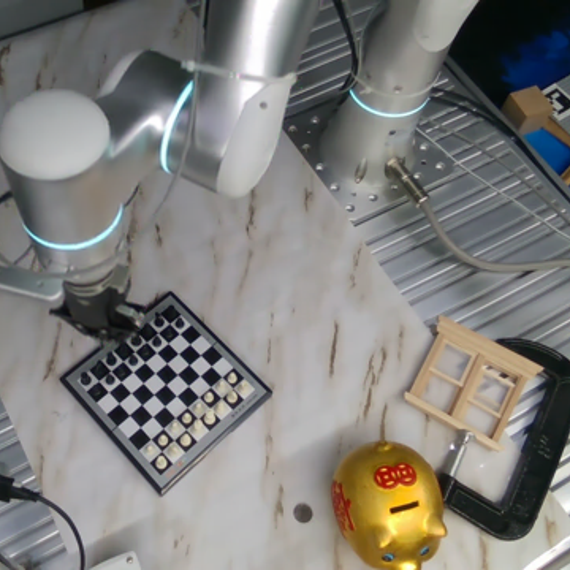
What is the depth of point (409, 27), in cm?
93.6
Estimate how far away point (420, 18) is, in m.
0.907
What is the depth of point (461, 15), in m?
0.931
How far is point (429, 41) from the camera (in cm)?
95.0
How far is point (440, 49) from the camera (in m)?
0.981
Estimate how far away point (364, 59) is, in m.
1.029
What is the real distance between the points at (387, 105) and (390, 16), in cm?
14.3
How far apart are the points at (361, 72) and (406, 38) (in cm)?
10.2
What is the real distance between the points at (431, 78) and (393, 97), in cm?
5.7
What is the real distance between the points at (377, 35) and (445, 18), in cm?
10.3
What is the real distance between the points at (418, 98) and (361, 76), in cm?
9.0
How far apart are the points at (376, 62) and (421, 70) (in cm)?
6.3
